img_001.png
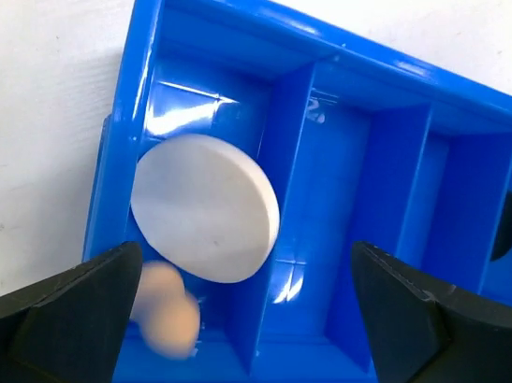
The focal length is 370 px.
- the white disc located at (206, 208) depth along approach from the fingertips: 50 mm
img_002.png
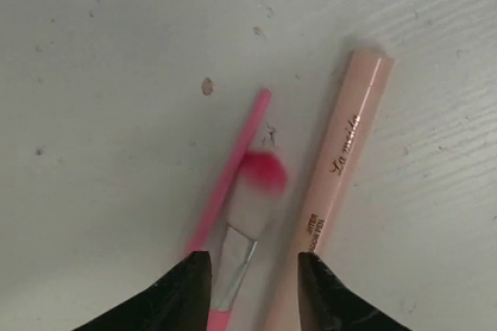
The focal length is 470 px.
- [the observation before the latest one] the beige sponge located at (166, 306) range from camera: 194 mm
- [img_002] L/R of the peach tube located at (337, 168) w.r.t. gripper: Right
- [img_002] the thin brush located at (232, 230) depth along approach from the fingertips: 23 mm
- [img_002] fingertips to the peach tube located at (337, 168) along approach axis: 28 mm
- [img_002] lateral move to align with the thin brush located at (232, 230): Left: 8 mm
